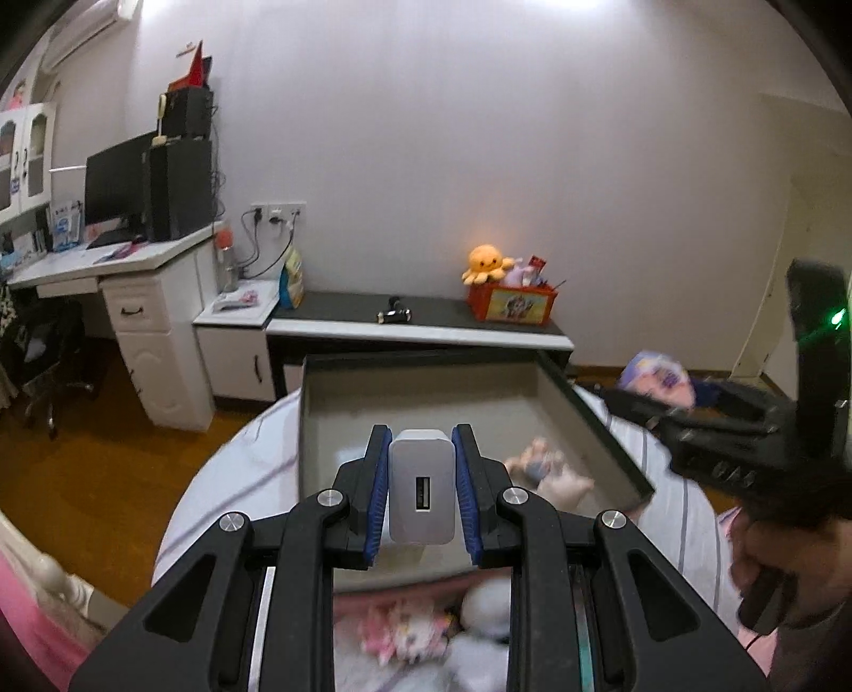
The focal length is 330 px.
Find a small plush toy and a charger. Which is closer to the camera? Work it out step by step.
Small plush toy: at (486, 263), depth ≈ 119.6 cm
Charger: at (421, 460), depth ≈ 10.3 cm
Depths: 10.3 < 119.6
Answer: charger
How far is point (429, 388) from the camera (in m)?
0.362
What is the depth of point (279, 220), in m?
1.177
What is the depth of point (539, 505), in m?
0.070
